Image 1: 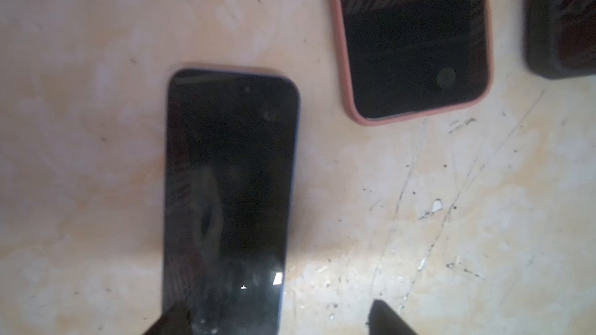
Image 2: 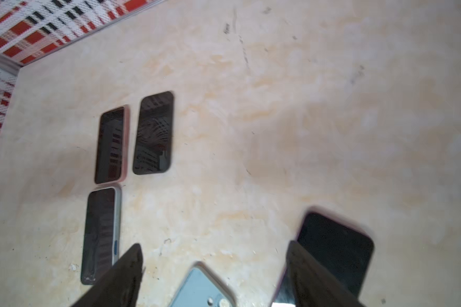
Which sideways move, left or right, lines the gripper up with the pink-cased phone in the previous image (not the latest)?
Right.
